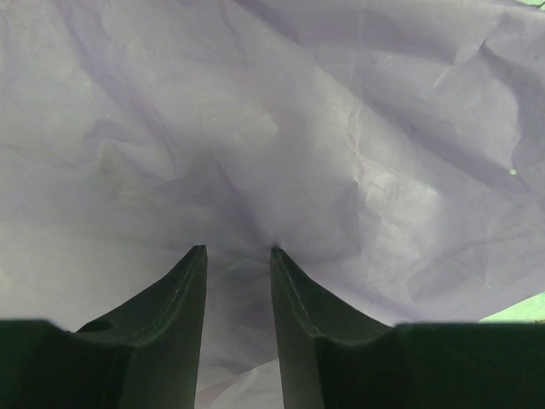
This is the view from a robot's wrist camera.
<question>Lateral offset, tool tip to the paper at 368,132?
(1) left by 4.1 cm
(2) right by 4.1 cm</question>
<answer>2</answer>
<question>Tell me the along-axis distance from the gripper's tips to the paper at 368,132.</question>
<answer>1.1 cm</answer>
